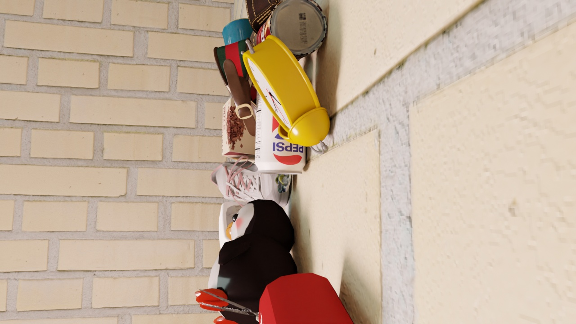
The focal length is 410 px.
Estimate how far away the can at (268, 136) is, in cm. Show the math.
Edge pixels: (260, 96), (259, 171)
True size parallel to the image plane ≈ 10.5 cm
Size in pixels = √((260 − 259)² + (171 − 96)²) = 75 px
Depth = focal length × true size ÷ size in pixels = 410 × 10.5 ÷ 75 = 57.4 cm
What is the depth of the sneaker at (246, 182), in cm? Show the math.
Edge pixels: (212, 173), (289, 197)
True size parallel to the image plane ≈ 14.9 cm
Size in pixels = √((289 − 212)² + (197 − 173)²) = 81 px
Depth = focal length × true size ÷ size in pixels = 410 × 14.9 ÷ 81 = 75.4 cm
